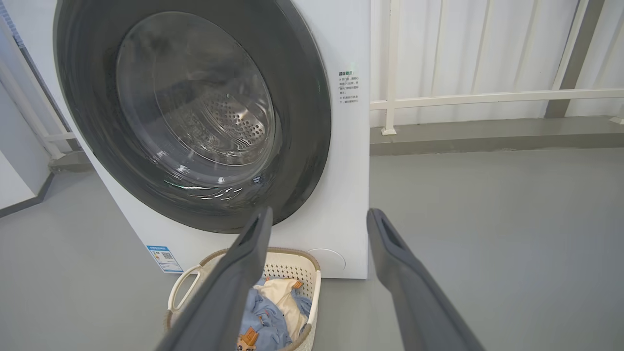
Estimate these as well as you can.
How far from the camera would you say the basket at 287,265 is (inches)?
I'd estimate 22.2 in.
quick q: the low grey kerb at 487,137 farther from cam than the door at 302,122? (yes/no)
yes
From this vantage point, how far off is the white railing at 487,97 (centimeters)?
About 112.4 cm.
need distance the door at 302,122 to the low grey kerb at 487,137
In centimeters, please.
It comes to 108.0 cm.
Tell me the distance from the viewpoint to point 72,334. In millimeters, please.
561 mm from the camera.
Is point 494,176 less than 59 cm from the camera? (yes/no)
no
